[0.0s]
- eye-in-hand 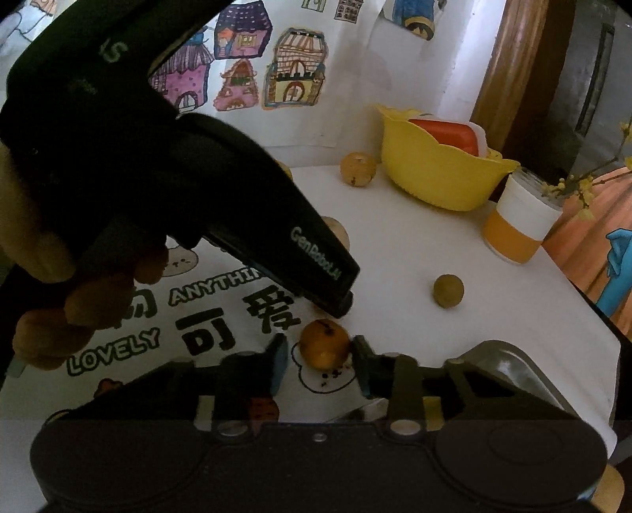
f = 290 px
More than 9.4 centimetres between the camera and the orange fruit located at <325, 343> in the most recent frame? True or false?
true
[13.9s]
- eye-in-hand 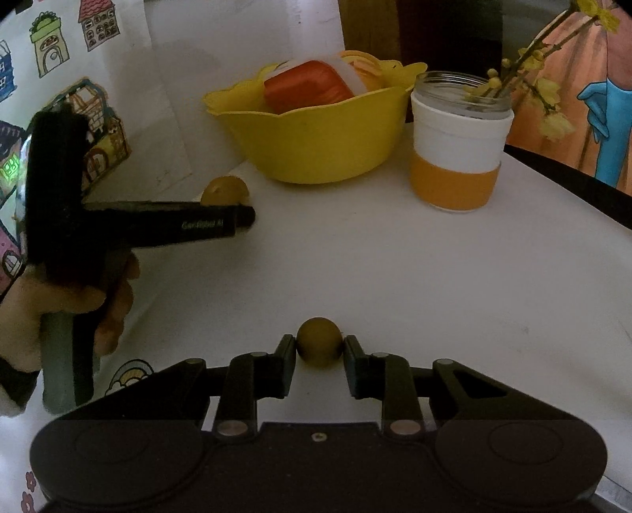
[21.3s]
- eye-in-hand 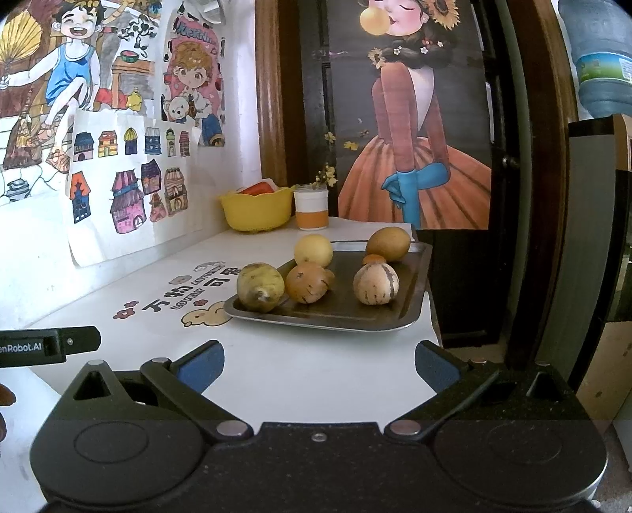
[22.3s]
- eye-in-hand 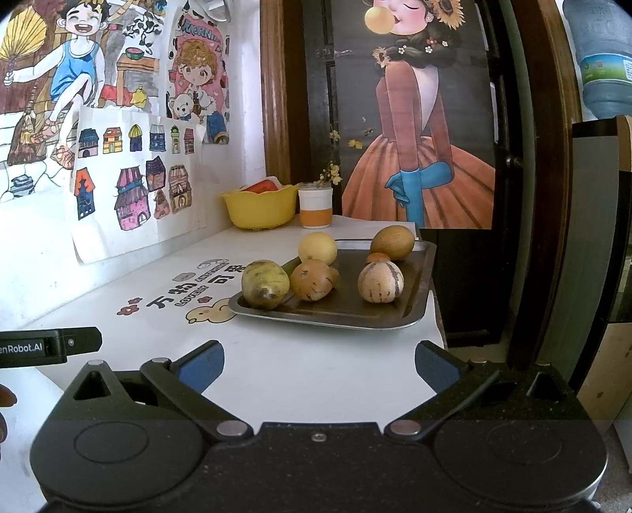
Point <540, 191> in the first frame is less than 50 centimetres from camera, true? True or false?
true
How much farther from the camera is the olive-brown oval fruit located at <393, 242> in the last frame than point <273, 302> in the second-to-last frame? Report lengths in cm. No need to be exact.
12 centimetres
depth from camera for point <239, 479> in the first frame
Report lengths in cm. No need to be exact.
4 centimetres
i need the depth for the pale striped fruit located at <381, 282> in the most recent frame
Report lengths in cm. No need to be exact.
29 centimetres
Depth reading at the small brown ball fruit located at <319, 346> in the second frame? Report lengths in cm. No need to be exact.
14 centimetres
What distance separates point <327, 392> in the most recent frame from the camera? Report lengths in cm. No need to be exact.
20 centimetres
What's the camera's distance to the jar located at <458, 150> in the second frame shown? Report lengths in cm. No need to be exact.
19 centimetres
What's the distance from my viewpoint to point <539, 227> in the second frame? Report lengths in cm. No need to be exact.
21 centimetres
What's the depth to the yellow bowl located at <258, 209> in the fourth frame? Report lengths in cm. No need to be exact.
67 centimetres
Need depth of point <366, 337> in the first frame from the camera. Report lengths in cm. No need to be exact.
19 centimetres
